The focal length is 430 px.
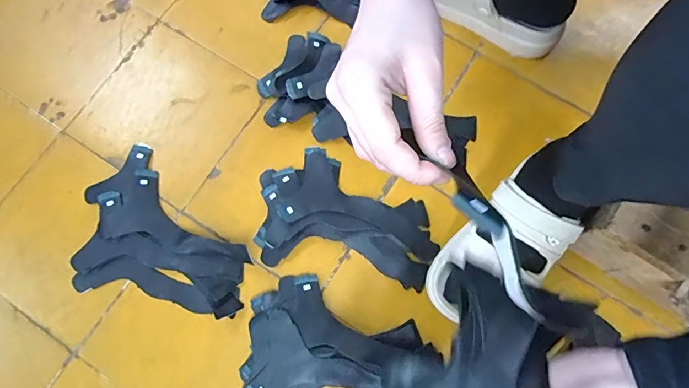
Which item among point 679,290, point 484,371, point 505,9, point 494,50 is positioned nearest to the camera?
point 484,371

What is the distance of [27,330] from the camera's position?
50.0cm

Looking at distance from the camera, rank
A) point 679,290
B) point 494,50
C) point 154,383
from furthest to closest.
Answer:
point 494,50
point 154,383
point 679,290

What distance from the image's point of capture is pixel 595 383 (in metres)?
0.28

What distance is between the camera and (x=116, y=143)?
0.55 m

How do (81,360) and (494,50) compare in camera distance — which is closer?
(81,360)

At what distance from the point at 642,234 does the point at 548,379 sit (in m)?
0.21

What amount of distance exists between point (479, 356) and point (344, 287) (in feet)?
0.74

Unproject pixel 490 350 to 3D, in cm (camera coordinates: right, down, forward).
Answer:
(10.6, 11.4, 31.3)

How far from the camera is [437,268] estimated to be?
0.49m

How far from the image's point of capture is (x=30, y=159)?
1.819 feet

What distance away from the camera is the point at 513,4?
53.2 centimetres

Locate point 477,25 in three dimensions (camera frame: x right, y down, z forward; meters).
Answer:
(0.176, -0.223, 0.572)

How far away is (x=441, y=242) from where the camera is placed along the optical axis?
0.52 metres

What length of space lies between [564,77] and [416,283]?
352 mm

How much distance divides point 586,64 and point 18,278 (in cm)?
78.1

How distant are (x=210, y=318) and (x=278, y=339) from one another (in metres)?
0.09

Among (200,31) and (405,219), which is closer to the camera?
(405,219)

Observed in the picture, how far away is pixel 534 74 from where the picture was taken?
592mm

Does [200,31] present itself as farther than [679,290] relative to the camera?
Yes

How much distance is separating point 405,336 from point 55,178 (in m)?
0.47

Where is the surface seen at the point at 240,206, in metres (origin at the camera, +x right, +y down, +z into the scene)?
(-0.129, 0.015, 0.534)

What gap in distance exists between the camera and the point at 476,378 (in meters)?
0.30
